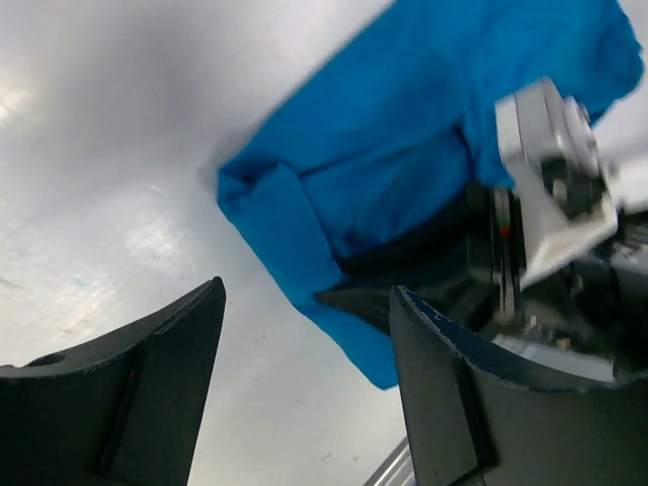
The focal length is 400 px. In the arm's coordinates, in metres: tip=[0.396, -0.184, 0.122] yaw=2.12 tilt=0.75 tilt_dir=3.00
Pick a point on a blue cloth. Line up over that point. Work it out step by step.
Blue cloth: at (386, 134)
Spot straight below the gripper: (220, 223)
Offset right in the picture ≈ 0.113 m
Offset up in the picture ≈ 0.051 m
Picture right, in the arm's axes = (cos(yaw), sin(yaw)) = (cos(2.12), sin(2.12)) = (-0.522, 0.853)
Picture up, in the arm's axes = (-sin(yaw), cos(yaw)) = (-0.853, -0.522)
Move = offset right × picture right + offset up × picture up = 0.113 × (-0.522, 0.853) + 0.051 × (-0.853, -0.522) = (-0.102, 0.070) m
Target = tip + move = (0.396, -0.184) + (-0.102, 0.070) = (0.294, -0.114) m
Distance to move = √((-0.102)² + 0.070²) = 0.124 m
Lined up before moving (within 0.02 m)? 0.124 ≥ 0.02, so no
